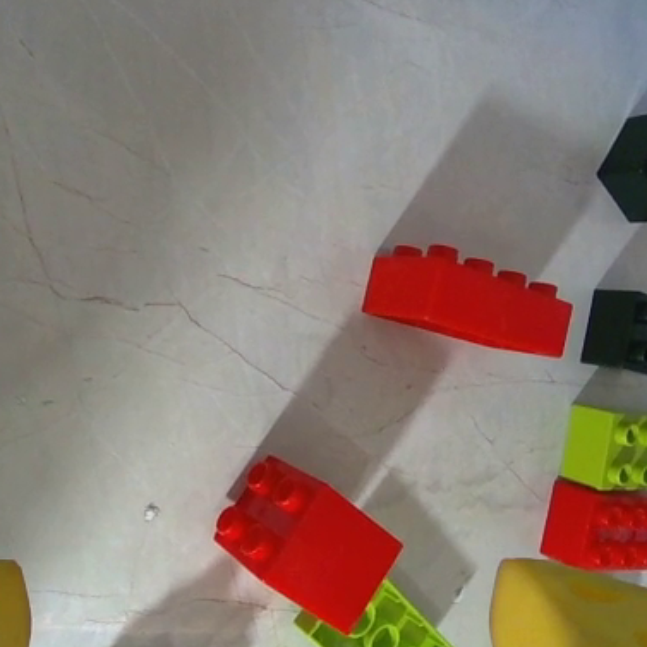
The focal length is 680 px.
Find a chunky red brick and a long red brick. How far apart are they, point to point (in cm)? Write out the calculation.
Chunky red brick: at (304, 539), depth ≈ 18.4 cm
Long red brick: at (467, 301), depth ≈ 20.3 cm
Offset in the image plane ≈ 8.4 cm
Depth offset = 20.3 - 18.4 = 1.9 cm
Straight-line distance = √(offset in the image plane² + depth offset²) = √(8.4² + 1.9²) = 8.6 cm
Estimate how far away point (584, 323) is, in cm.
27.9
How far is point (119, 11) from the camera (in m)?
0.176
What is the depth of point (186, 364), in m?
0.196
